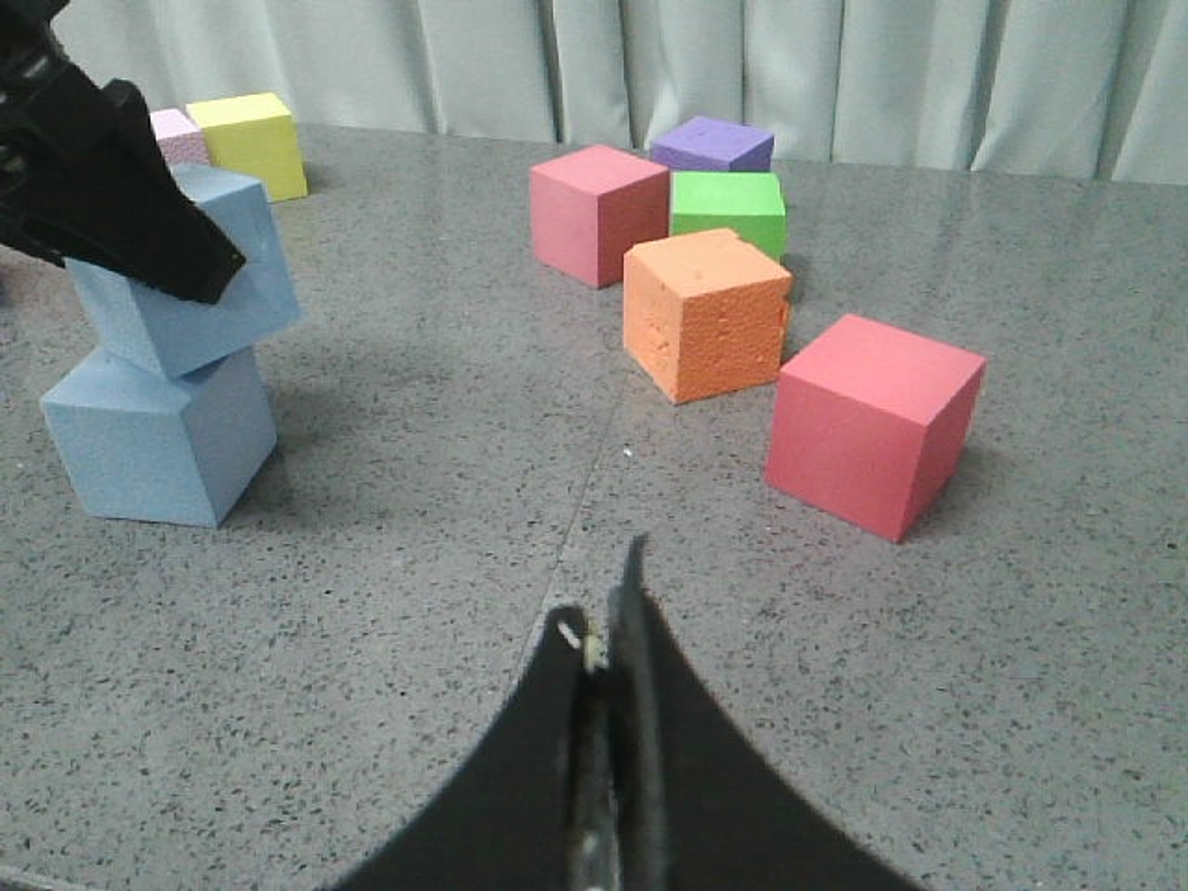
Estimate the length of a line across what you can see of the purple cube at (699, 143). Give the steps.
Real size ≈ 7.7 cm
Endpoints: (654, 142), (773, 146)
Size in pixels = √((773 - 654)² + (146 - 142)²) = 119 px
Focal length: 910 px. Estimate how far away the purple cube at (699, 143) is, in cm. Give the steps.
Distance = focal length × real size / size in pixels = 910 × 7.7 / 119 = 58.9 cm
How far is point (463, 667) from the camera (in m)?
0.323
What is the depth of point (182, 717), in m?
0.308
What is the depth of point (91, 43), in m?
0.819
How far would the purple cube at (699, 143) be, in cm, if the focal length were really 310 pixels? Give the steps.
Distance = focal length × real size / size in pixels = 310 × 7.7 / 119 = 20.1 cm
